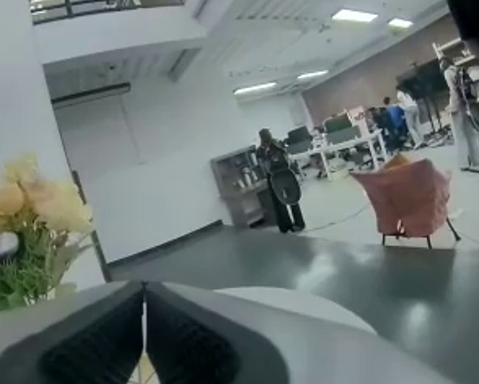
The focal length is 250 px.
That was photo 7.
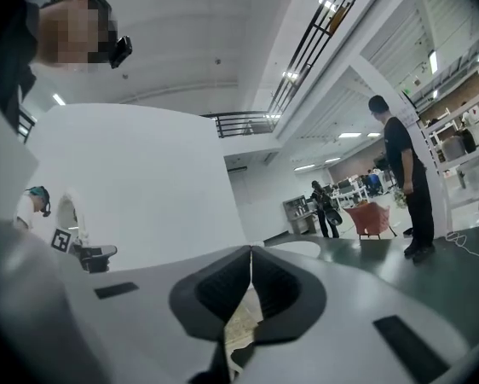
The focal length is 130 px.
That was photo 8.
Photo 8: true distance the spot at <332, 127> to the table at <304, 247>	3.91 m.
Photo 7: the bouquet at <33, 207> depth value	0.19 m.
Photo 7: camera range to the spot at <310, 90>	7.00 m.
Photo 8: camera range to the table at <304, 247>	0.70 m.
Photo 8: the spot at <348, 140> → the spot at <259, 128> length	4.18 m.
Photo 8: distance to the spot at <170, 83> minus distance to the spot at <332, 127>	0.72 m.
